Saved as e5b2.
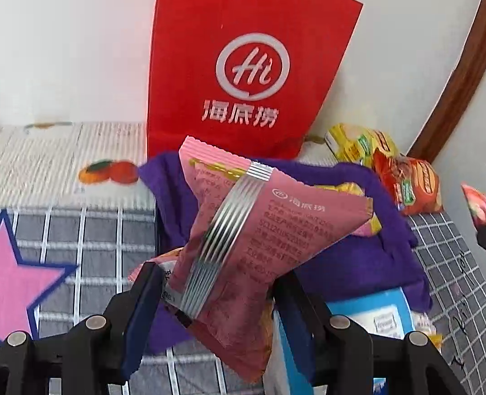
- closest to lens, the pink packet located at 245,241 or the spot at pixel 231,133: the pink packet located at 245,241
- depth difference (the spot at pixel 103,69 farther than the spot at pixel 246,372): 22.2 cm
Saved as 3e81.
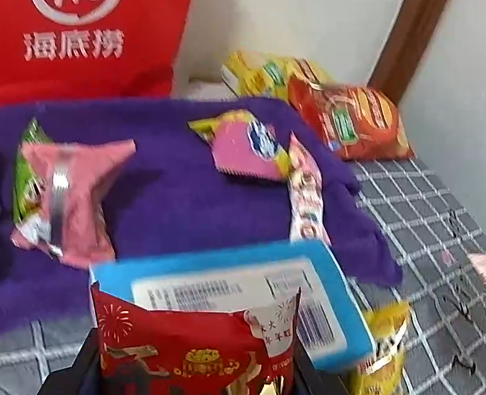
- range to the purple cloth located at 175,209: 31.2 cm
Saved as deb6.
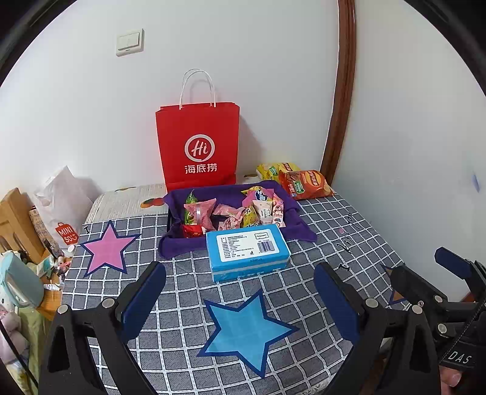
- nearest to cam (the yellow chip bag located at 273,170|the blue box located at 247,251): the blue box
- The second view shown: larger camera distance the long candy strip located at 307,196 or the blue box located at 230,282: the long candy strip
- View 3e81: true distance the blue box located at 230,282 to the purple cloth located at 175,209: 12.2 cm
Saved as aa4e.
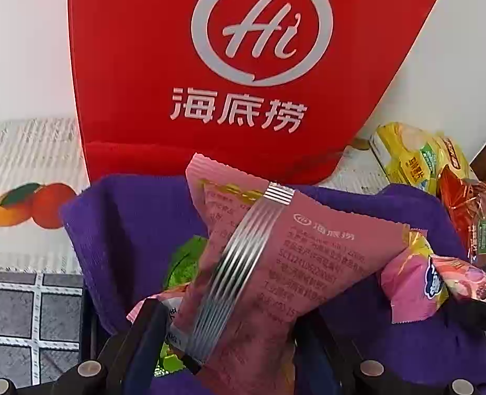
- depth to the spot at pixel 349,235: 9.3 cm
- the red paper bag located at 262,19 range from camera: 16.5 cm
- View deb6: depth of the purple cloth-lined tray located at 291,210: 49.5 cm
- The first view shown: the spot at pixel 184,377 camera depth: 19.9 cm
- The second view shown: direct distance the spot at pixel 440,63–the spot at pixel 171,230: 61.2 cm
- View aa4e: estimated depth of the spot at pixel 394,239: 8.9 cm
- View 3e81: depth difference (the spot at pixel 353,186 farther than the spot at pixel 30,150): 12.2 cm
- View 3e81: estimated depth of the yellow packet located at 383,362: 21.8 cm
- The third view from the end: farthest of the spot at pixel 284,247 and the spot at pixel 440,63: the spot at pixel 440,63
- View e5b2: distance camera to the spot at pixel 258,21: 24.4 cm
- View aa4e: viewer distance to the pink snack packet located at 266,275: 9.0 cm
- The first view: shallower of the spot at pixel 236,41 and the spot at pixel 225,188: the spot at pixel 225,188
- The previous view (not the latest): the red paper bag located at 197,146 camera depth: 48.6 cm
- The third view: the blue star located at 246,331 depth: 27.1 cm
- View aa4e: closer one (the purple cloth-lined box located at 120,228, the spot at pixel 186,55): the spot at pixel 186,55
